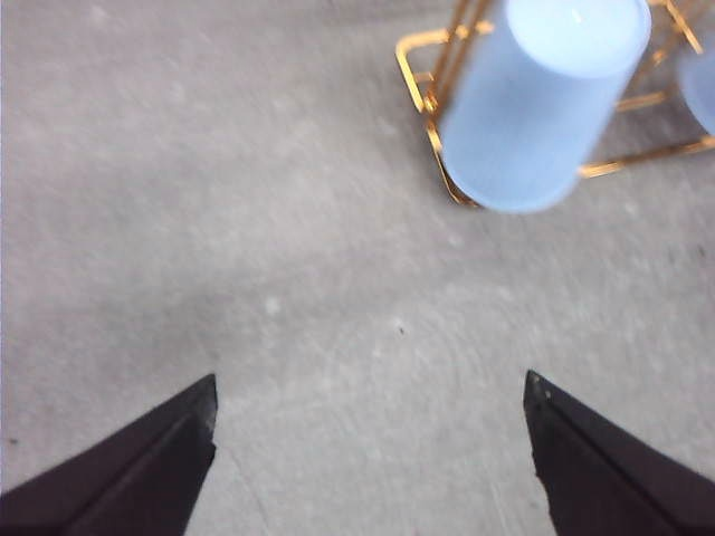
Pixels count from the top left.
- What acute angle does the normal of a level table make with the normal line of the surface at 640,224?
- about 0°
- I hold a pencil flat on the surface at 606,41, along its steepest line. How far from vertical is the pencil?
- about 79°
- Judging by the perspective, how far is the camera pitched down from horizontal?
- about 73°
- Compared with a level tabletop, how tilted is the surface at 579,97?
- about 80°
